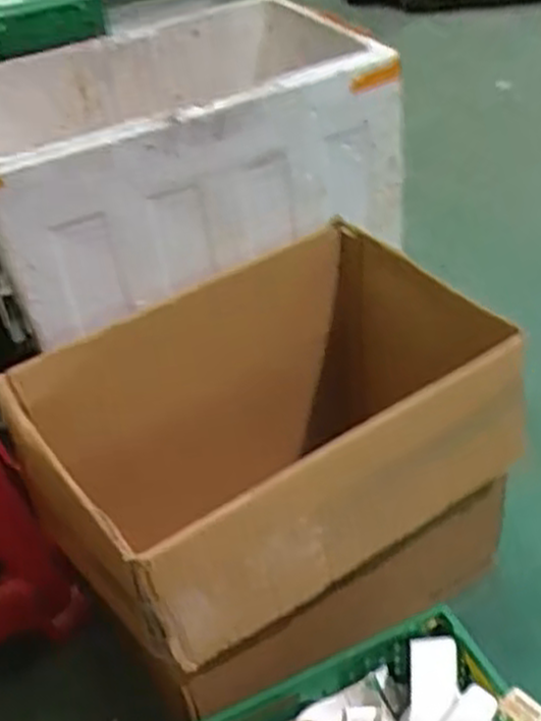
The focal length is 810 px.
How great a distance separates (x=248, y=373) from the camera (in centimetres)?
131.5

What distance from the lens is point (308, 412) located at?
1.382m

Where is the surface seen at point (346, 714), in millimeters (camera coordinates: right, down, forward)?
(99, 459, 1012)

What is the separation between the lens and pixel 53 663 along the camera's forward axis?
1.263 metres

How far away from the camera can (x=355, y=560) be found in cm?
98.9

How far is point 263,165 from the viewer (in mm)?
1215

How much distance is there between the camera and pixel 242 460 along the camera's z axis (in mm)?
1372

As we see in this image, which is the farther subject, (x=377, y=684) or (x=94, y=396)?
(x=94, y=396)

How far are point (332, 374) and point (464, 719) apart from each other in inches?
23.65

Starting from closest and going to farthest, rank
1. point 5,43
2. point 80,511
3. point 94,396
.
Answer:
point 80,511 → point 94,396 → point 5,43

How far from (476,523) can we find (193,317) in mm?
529

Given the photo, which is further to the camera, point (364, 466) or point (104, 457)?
point (104, 457)

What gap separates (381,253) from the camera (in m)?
1.241

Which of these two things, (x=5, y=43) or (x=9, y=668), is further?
(x=5, y=43)

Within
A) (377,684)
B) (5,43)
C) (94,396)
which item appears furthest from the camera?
(5,43)

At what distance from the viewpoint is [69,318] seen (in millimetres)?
1309

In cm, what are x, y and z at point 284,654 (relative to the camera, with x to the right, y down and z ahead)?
(2.2, 46.7, 125.0)

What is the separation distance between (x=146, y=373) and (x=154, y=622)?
0.460m

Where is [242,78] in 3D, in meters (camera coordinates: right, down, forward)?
(-0.052, -0.545, 1.616)

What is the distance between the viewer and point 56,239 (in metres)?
1.201

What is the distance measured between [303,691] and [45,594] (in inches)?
16.69

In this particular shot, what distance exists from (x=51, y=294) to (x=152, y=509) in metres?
0.380

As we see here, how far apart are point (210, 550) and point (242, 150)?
0.602 meters
